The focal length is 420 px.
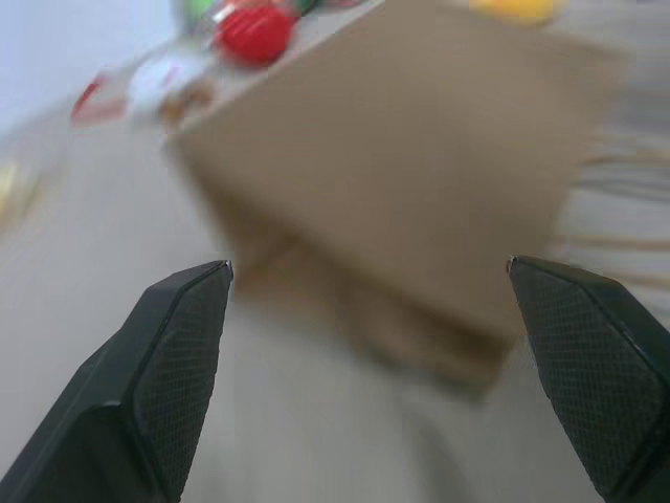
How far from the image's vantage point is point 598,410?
0.068 meters

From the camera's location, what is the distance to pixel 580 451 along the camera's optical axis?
73mm

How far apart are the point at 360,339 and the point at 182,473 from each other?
0.376 feet

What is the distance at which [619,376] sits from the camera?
0.063 metres

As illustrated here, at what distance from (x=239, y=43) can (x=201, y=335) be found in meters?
0.424

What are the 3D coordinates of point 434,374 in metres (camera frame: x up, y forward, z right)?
(-0.048, 0.158, 0.038)

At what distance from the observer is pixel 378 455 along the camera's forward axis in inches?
5.69

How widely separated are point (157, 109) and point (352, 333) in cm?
34.2

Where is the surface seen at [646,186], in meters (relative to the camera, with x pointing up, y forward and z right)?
(0.032, 0.202, 0.154)

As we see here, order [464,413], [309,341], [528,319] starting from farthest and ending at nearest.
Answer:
[309,341] > [464,413] > [528,319]

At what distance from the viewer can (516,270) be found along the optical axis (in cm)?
9.9

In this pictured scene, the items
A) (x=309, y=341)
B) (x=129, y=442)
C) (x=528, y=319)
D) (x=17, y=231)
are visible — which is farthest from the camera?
(x=17, y=231)

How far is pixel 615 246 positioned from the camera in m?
0.181

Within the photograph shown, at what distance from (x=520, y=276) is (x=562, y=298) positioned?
0.018 meters

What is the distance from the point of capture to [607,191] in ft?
0.676

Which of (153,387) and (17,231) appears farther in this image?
(17,231)

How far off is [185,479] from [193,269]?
0.139 ft

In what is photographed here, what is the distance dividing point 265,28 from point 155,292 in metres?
0.449

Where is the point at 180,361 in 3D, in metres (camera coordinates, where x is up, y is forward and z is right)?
(-0.019, 0.070, -0.026)

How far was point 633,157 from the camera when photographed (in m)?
0.218

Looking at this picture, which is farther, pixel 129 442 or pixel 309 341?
pixel 309 341

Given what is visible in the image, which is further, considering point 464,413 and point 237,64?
point 237,64

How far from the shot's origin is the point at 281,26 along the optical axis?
1.483 feet
